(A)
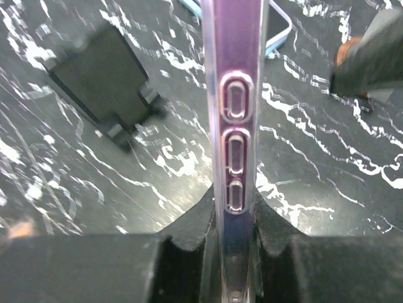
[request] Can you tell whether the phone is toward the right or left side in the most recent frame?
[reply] right
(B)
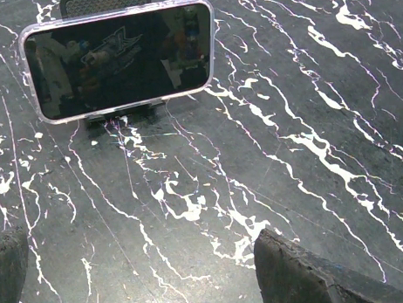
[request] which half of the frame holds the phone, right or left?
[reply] left
